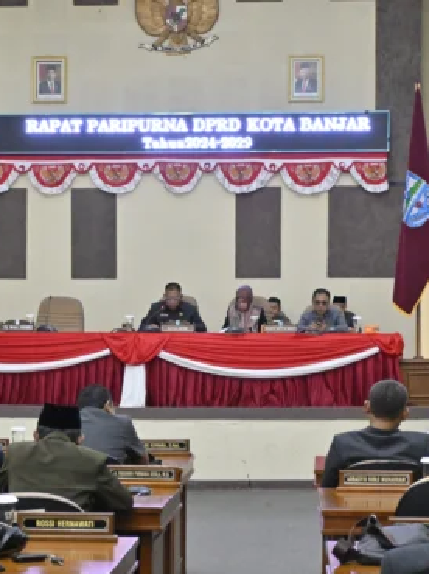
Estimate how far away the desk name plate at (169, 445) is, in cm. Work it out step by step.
Edge pixels: (144, 446), (190, 446)
Physical size: about 22.9 cm
Size in pixels = 190 - 144 = 46 px
Focal length: about 1130 px
Distance from the camera = focal length * physical size / size in pixels = 1130 * 22.9 / 46 = 562.5 cm
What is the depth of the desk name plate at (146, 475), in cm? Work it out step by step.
Edge pixels: (113, 473), (182, 473)
Physical size: about 27.5 cm
Size in pixels = 182 - 113 = 69 px
Distance from the camera = focal length * physical size / size in pixels = 1130 * 27.5 / 69 = 450.4 cm
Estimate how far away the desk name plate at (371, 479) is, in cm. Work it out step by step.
Edge pixels: (339, 479), (413, 479)
Physical size: about 27.2 cm
Size in pixels = 413 - 339 = 74 px
Distance from the camera = focal length * physical size / size in pixels = 1130 * 27.2 / 74 = 415.4 cm
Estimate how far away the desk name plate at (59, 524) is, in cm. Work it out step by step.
Edge pixels: (17, 524), (114, 524)
Physical size: about 27.3 cm
Size in pixels = 114 - 17 = 97 px
Distance from the camera = focal length * physical size / size in pixels = 1130 * 27.3 / 97 = 318.0 cm
